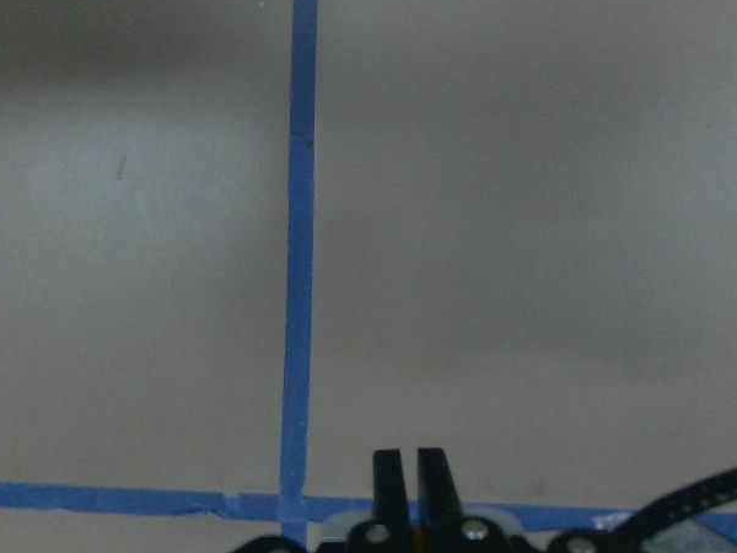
Query: Quick sanity check: the spot at pixel column 694, row 22 more than 41 cm out from the camera?
Options: Yes | No
Result: No
Query: Along the viewing direction, how far away is the spot at pixel column 699, row 97?
Options: 13.7 cm | 22.3 cm | 8.4 cm
Result: 22.3 cm
Query: What is the depth value of the spot at pixel column 291, row 444?
Options: 46.7 cm | 10.1 cm | 21.7 cm
Result: 21.7 cm
Query: camera to the spot at pixel column 488, row 172 distance pls
Options: 13.0 cm | 7.5 cm | 22.4 cm | 4.4 cm
Result: 22.4 cm
Query: At what distance from the camera does the spot at pixel column 257, row 43 appear?
Options: 13.5 cm | 23.1 cm
Result: 23.1 cm
Query: What's the distance to the spot at pixel column 295, row 474 from the camera position?
Options: 35.4 cm | 21.6 cm
Result: 21.6 cm
